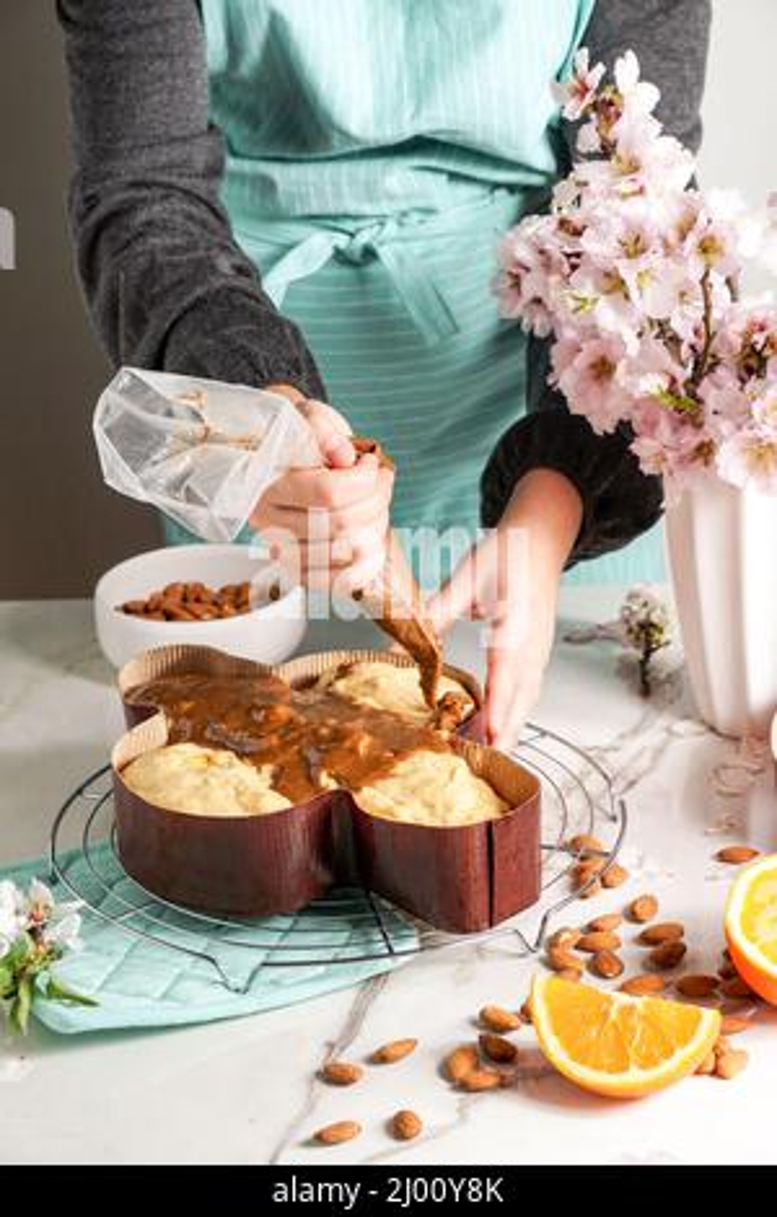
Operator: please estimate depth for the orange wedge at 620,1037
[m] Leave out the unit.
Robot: 1.31
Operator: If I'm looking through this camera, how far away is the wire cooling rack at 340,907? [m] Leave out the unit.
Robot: 1.45
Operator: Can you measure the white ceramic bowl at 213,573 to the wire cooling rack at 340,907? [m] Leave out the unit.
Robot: 0.42
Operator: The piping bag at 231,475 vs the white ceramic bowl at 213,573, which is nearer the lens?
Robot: piping bag
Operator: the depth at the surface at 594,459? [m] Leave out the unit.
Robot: 1.73
